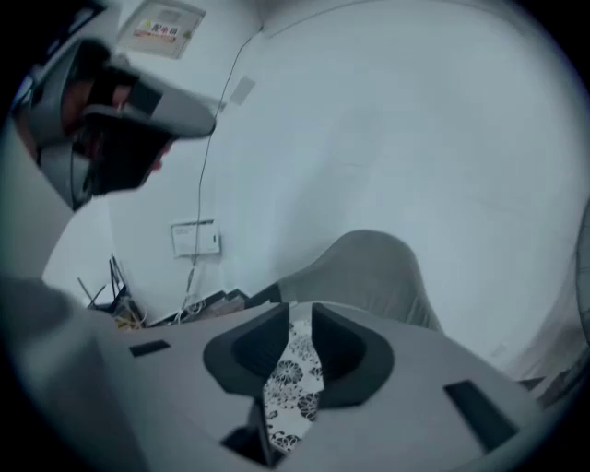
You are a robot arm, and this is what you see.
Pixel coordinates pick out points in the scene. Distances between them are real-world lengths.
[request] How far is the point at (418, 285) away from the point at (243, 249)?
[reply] The distance is about 833 millimeters.
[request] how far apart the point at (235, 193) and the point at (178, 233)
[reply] roughly 433 millimeters
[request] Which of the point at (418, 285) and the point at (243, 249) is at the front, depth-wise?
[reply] The point at (418, 285) is nearer the lens.
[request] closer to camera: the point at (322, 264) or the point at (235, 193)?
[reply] The point at (322, 264) is closer to the camera.
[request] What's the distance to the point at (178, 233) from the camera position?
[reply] The depth is 689 millimeters.
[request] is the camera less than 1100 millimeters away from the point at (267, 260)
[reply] yes
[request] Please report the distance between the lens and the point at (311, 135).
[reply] Its depth is about 455 millimeters.
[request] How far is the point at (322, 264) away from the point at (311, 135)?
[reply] The distance is about 478 millimeters.
